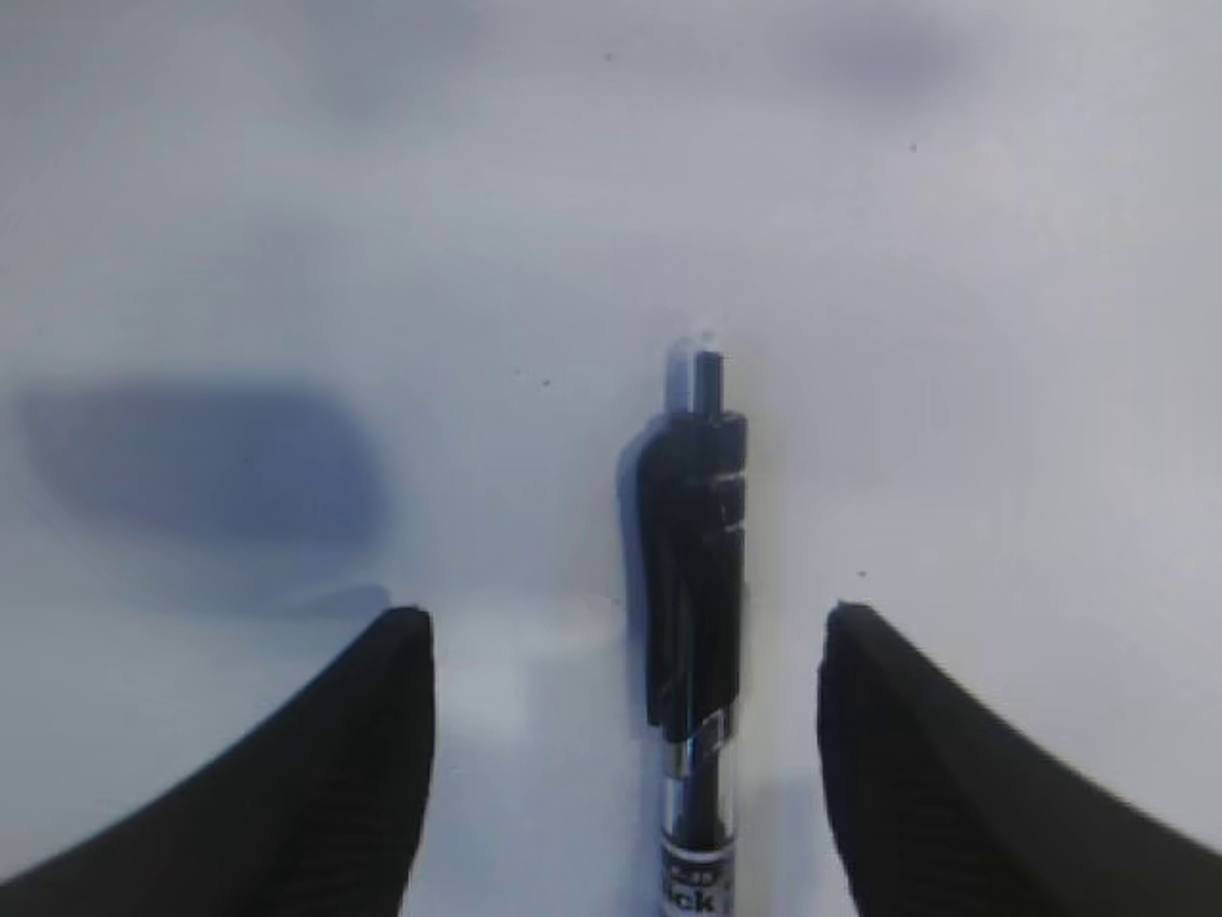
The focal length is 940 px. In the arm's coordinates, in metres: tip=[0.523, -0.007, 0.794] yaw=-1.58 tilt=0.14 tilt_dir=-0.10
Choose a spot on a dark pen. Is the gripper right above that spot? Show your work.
Dark pen: pixel (690, 472)
Spot straight below the gripper: (625, 609)
Gap right in the picture ≈ 0.009 m
Gap up in the picture ≈ 0.023 m
Picture right, in the arm's axes = (cos(yaw), sin(yaw)) = (cos(-1.58), sin(-1.58)) = (-0.009, -1.000)
Picture up, in the arm's axes = (-sin(yaw), cos(yaw)) = (1.000, -0.009)
Move = gap right × picture right + gap up × picture up = 0.009 × (-0.009, -1.000) + 0.023 × (1.000, -0.009) = (0.023, -0.009) m
Target = tip + move = (0.523, -0.007) + (0.023, -0.009) = (0.546, -0.016) m
Length of the move = √(0.023² + (-0.009)²) = 0.025 m
Lined up (within 0.02 m)? 0.025 ≥ 0.02, so no
